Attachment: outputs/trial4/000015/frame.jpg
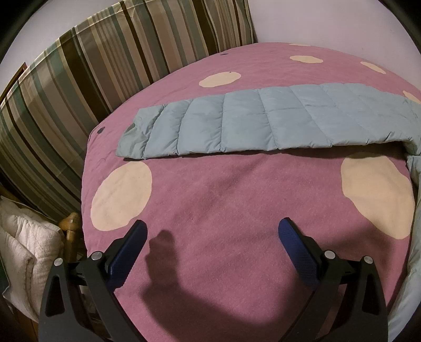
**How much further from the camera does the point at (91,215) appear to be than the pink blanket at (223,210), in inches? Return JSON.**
{"answer_in": 1.3}

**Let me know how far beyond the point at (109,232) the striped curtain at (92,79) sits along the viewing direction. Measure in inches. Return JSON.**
{"answer_in": 9.4}

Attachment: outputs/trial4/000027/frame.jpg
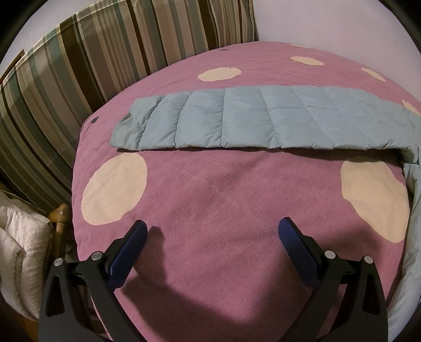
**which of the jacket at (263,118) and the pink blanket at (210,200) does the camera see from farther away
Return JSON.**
{"answer": "jacket"}

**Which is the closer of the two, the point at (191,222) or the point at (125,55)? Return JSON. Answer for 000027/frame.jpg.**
{"answer": "point at (191,222)"}

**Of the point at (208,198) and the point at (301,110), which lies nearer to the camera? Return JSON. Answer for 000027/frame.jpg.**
{"answer": "point at (208,198)"}

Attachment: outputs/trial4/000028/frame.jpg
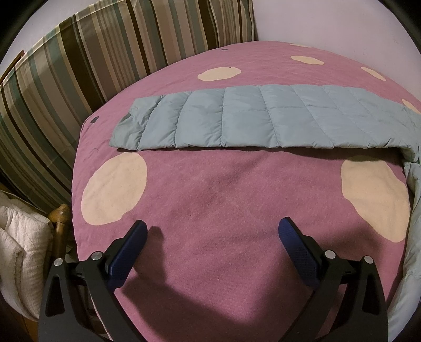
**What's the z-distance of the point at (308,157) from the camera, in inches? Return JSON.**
{"answer_in": 5.0}

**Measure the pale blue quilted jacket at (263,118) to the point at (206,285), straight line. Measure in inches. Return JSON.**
{"answer_in": 6.2}

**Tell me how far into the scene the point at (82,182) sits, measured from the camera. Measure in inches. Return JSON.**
{"answer_in": 6.7}

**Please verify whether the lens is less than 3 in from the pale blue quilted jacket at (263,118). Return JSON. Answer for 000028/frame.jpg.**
{"answer": false}

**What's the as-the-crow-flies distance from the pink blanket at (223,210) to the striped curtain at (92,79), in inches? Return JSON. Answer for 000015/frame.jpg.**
{"answer_in": 24.4}

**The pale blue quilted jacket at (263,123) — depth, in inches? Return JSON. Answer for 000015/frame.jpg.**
{"answer_in": 6.2}

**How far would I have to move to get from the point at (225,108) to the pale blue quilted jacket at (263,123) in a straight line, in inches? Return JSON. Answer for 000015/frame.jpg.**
{"answer_in": 2.5}

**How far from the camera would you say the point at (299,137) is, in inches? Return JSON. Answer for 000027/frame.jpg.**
{"answer_in": 5.1}

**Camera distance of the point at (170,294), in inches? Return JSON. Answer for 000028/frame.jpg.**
{"answer_in": 3.1}

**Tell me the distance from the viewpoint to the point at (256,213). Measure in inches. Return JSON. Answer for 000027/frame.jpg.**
{"answer_in": 4.3}

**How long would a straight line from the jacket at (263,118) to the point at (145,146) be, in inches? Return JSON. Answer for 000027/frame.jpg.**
{"answer_in": 5.3}

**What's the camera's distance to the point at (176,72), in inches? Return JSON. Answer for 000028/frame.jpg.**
{"answer_in": 16.5}

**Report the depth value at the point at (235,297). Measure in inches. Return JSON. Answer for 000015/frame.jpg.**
{"answer_in": 3.0}

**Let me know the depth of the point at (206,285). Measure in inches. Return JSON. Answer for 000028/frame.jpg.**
{"answer_in": 3.2}

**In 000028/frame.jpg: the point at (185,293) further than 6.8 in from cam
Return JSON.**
{"answer": false}

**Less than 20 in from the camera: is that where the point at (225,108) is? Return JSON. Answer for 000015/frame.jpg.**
{"answer": true}

